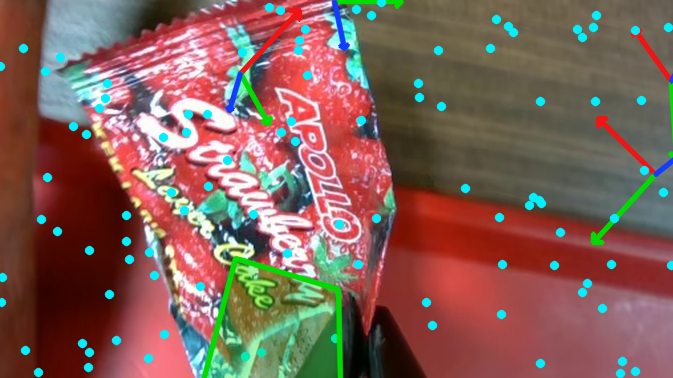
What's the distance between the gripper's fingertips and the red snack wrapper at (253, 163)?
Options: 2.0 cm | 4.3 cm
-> 4.3 cm
